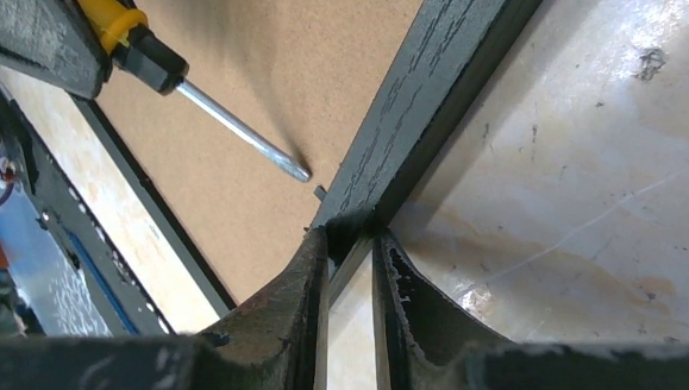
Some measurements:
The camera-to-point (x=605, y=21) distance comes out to 8.7 centimetres.
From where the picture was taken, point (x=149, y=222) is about 31.2 centimetres away.
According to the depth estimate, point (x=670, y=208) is 9.1 centimetres from the camera.
